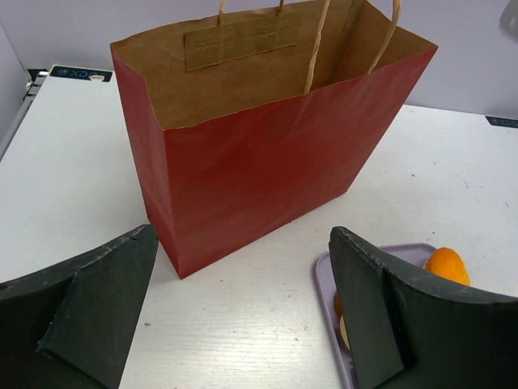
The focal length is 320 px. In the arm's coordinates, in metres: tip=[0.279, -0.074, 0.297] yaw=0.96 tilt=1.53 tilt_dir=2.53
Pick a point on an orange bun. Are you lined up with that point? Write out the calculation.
Orange bun: pixel (447, 263)
Spot straight below the gripper: (203, 354)
Gap right in the image ≈ 0.322 m
Gap up in the image ≈ 0.118 m
Image right, in the arm's axes = (cos(yaw), sin(yaw)) = (cos(0.96), sin(0.96)) = (0.574, 0.819)
Image up, in the arm's axes = (-sin(yaw), cos(yaw)) = (-0.819, 0.574)
Move = gap right · image right + gap up · image up = 0.322 · (0.574, 0.819) + 0.118 · (-0.819, 0.574) = (0.088, 0.331) m
New position = tip + move = (0.279, -0.074) + (0.088, 0.331) = (0.367, 0.257) m
Distance to move = √(0.088² + 0.331²) = 0.342 m
Lined up (within 0.02 m)? 0.342 ≥ 0.02, so no
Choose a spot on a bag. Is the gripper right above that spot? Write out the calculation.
Bag: pixel (243, 235)
Spot straight below the gripper: (203, 354)
Gap right in the image ≈ 0.035 m
Gap up in the image ≈ 0.140 m
Image right, in the arm's axes = (cos(yaw), sin(yaw)) = (cos(0.96), sin(0.96)) = (0.574, 0.819)
Image up, in the arm's axes = (-sin(yaw), cos(yaw)) = (-0.819, 0.574)
Move = gap right · image right + gap up · image up = 0.035 · (0.574, 0.819) + 0.140 · (-0.819, 0.574) = (-0.095, 0.109) m
New position = tip + move = (0.279, -0.074) + (-0.095, 0.109) = (0.184, 0.035) m
Distance to move = √((-0.095)² + 0.109²) = 0.145 m
Lined up (within 0.02 m)? 0.145 ≥ 0.02, so no
